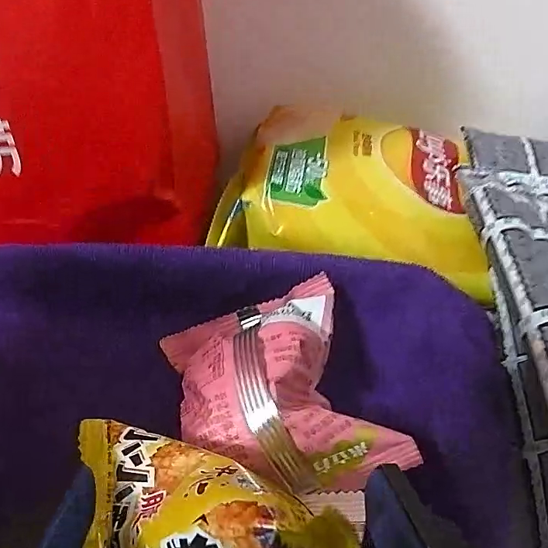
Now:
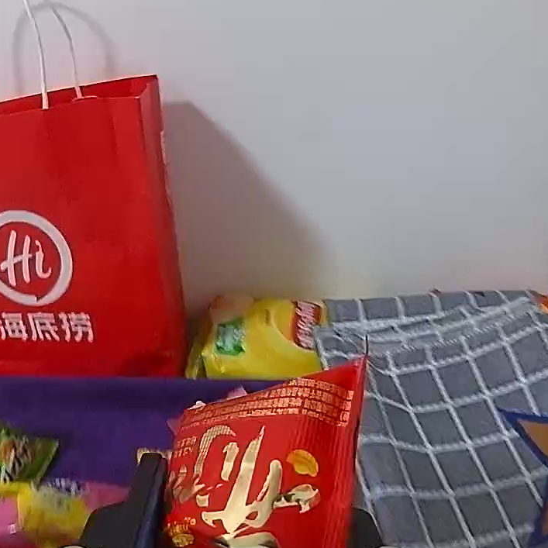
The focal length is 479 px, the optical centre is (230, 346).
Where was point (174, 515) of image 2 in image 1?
on the gripper
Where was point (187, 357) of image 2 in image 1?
[213, 208]
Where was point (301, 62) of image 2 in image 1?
out of view
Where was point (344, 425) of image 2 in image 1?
moved
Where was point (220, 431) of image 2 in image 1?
moved
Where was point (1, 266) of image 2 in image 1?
out of view
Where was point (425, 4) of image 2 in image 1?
out of view
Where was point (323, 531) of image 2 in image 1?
on the gripper
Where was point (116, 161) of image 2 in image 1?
out of view
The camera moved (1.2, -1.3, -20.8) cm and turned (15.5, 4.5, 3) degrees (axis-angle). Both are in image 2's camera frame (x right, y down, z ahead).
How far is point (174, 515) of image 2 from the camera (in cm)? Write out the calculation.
Same point in image 1: it moves with the camera, so can't triangulate
Depth: about 9.3 cm
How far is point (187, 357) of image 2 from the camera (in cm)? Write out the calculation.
Same point in image 1: (213, 208)
Lens distortion: small
Corrected for the turn = (213, 208) rotated by (-15.5, -4.5, -3) degrees = (173, 343)
Parallax in x = 173 - 187 = -14 px
Pixels from centre = 173 - 230 = -57 px
Depth = (focal length * move right - pixels from centre * move ahead) / parallax = (479 * 1.2 - (-57) * (-20.8)) / (-14) = (574.8 - 1185.6) / (-14) = -610.8 / (-14) = 43.6 cm
